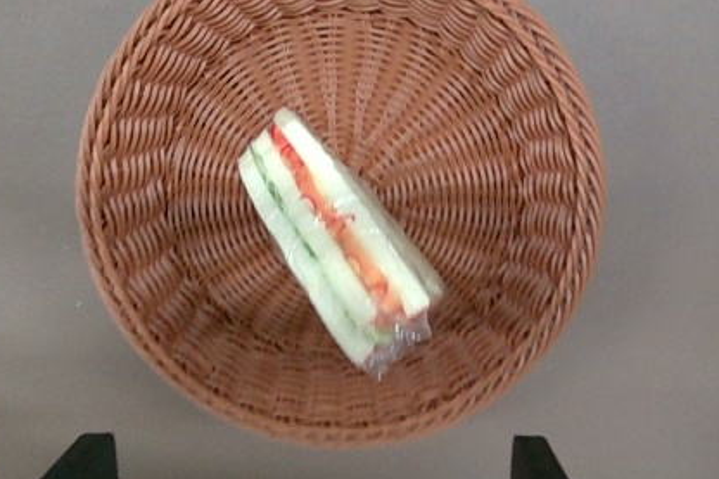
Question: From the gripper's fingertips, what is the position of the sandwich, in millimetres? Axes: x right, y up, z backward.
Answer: (-4, 48, -172)

